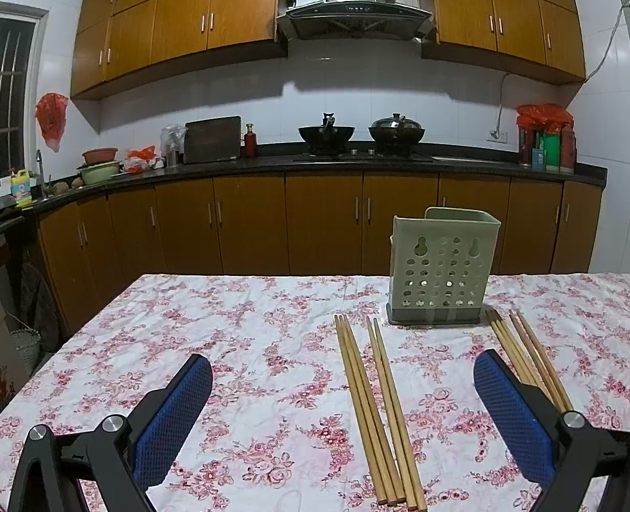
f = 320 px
### What depth does the camera see point [169, 166] at?
1.96 metres

### distance from point [486, 40] to point [604, 158]?
1.03 metres

### Give the pixel coordinates of the table.
[253, 311]

